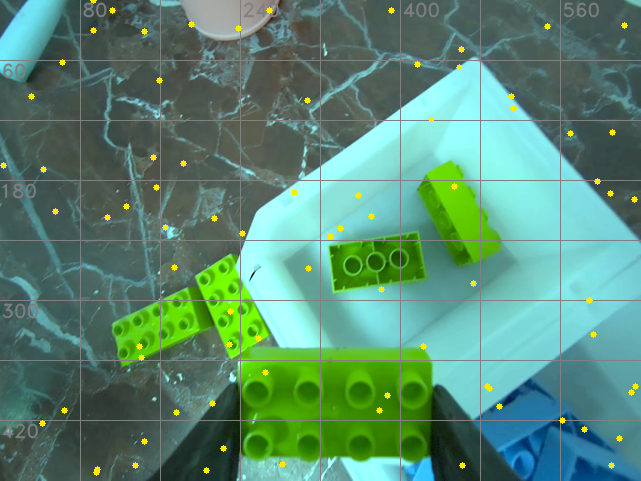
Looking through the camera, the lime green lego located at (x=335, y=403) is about 87 millimeters away.
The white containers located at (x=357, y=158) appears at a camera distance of 142 millimeters.
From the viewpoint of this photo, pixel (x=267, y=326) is 197 millimeters away.
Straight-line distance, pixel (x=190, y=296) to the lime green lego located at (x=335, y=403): 157 millimeters.
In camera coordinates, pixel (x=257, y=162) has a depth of 236 millimeters.
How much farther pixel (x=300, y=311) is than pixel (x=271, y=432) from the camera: 95 millimeters.
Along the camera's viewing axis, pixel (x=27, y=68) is 274 millimeters out.
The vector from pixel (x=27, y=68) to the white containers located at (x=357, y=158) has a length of 349 millimeters.
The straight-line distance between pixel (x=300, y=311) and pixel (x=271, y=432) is 96 millimeters.
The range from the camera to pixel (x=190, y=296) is 206 millimeters.
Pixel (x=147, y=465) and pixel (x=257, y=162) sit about 237 millimeters from each other.
